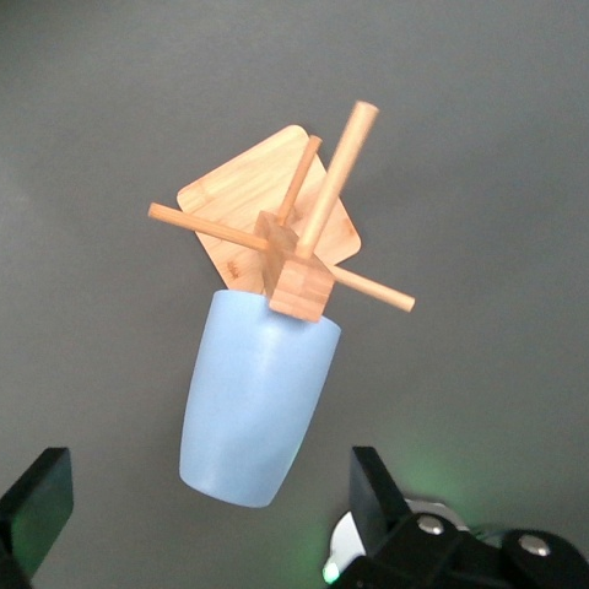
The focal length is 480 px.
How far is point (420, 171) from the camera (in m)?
0.529
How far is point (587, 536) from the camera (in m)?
0.644
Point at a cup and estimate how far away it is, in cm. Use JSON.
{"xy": [263, 358], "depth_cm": 23.5}
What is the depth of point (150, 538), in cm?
65.3
